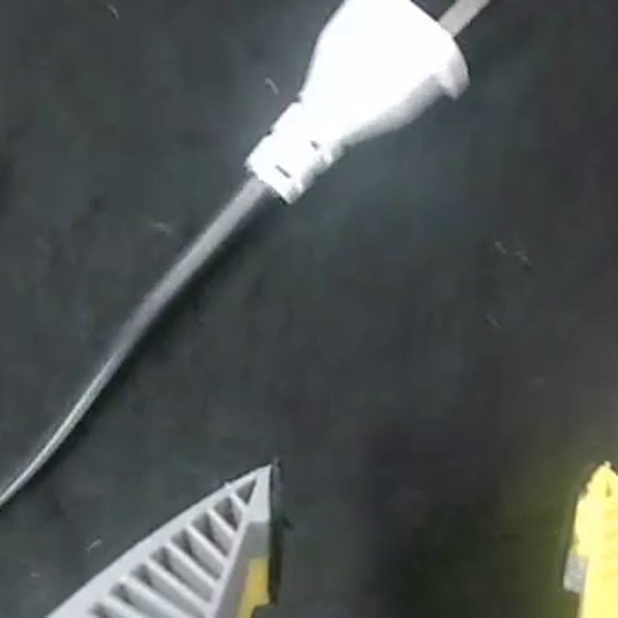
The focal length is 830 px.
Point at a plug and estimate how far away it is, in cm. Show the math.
Pixel: (388, 59)
Endpoints: (317, 42), (430, 103)
Size in pixels = √((430 − 317)² + (103 − 42)²) = 128 px
Actual size ≈ 2.3 cm
Depth = focal length × actual size / size in pixels = 830 × 2.3 / 128 = 14.9 cm
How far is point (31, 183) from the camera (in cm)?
16.8
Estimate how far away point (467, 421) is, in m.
0.14
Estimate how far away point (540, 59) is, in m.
0.15
